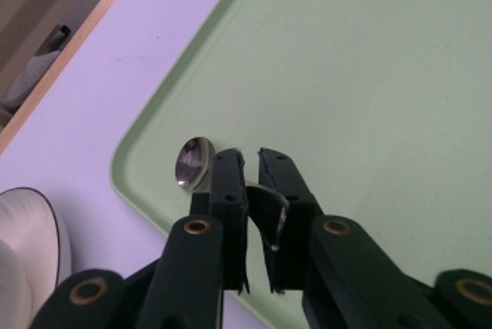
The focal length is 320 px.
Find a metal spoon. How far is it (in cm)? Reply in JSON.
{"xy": [196, 154], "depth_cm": 21.3}
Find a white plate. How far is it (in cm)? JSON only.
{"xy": [17, 216], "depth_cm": 28.3}
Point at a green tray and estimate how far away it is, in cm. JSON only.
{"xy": [360, 75], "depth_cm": 19.2}
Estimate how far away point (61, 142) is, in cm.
32.7
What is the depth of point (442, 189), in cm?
14.7
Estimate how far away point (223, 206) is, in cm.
7.8
